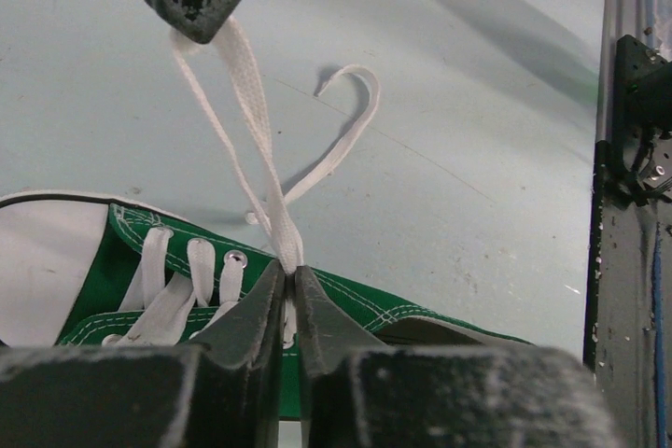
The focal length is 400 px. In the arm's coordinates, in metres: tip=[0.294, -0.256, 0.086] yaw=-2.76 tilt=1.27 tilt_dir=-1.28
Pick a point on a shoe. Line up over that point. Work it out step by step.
Shoe: pixel (119, 272)
Where the gripper would land: (246, 308)
Gap right in the picture ≈ -0.062 m
Gap up in the picture ≈ 0.003 m
Picture right, in the arm's axes = (cos(yaw), sin(yaw)) = (cos(-2.76), sin(-2.76)) = (-0.928, -0.372)
Picture up, in the arm's axes = (-sin(yaw), cos(yaw)) = (0.372, -0.928)
Move = gap right × picture right + gap up × picture up = -0.062 × (-0.928, -0.372) + 0.003 × (0.372, -0.928) = (0.059, 0.020) m
New position = tip + move = (0.294, -0.256) + (0.059, 0.020) = (0.353, -0.236) m
Length of the move = √(0.059² + 0.020²) = 0.062 m
Lined up already (within 0.02 m)? 0.062 ≥ 0.02, so no
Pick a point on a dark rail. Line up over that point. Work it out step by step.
Dark rail: pixel (633, 234)
Where the gripper would land: (246, 308)
Gap right in the picture ≈ 0.336 m
Gap up in the picture ≈ 0.081 m
Picture right, in the arm's axes = (cos(yaw), sin(yaw)) = (cos(-2.76), sin(-2.76)) = (-0.928, -0.372)
Picture up, in the arm's axes = (-sin(yaw), cos(yaw)) = (0.372, -0.928)
Move = gap right × picture right + gap up × picture up = 0.336 × (-0.928, -0.372) + 0.081 × (0.372, -0.928) = (-0.282, -0.200) m
New position = tip + move = (0.294, -0.256) + (-0.282, -0.200) = (0.012, -0.456) m
Length of the move = √((-0.282)² + (-0.200)²) = 0.346 m
Lined up already (within 0.02 m)? 0.346 ≥ 0.02, so no
